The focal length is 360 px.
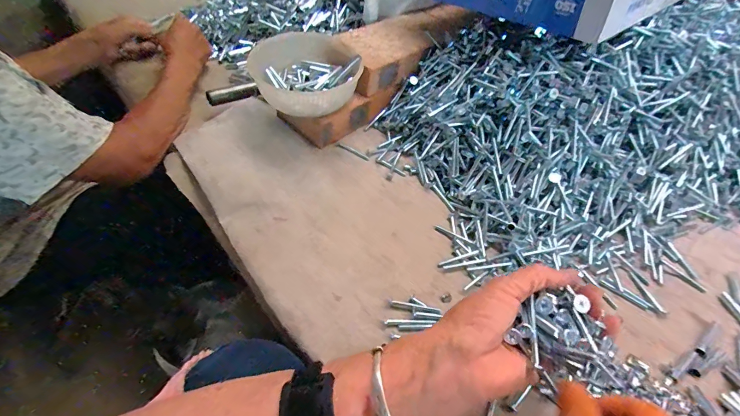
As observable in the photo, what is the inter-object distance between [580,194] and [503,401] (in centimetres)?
29.7

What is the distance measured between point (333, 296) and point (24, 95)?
0.438m

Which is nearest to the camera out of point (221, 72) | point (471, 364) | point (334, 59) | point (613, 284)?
point (471, 364)

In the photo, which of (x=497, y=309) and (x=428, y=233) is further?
(x=428, y=233)

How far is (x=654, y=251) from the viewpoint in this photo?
17.73 inches

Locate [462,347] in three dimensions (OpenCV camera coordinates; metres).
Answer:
(0.062, 0.094, 0.242)

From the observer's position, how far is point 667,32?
1.556 feet

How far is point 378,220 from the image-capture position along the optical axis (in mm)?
463

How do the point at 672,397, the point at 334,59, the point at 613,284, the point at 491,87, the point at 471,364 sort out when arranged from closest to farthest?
the point at 471,364 → the point at 672,397 → the point at 613,284 → the point at 491,87 → the point at 334,59

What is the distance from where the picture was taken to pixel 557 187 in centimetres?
46.0

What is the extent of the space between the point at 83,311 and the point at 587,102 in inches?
32.34

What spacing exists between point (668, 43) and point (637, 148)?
140 mm

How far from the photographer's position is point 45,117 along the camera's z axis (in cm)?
44.0

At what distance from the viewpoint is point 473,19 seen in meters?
0.600

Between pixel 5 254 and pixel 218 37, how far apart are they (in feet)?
1.684

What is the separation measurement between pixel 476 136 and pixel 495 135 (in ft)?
0.091

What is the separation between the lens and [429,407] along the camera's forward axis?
0.779 ft

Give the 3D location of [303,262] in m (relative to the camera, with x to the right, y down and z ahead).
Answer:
(-0.076, 0.064, 0.416)

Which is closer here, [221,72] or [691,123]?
[691,123]

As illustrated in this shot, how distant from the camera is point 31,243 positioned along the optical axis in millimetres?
546

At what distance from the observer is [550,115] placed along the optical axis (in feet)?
1.556

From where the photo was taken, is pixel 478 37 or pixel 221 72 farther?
pixel 221 72

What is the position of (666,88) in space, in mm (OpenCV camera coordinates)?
(404, -164, 492)
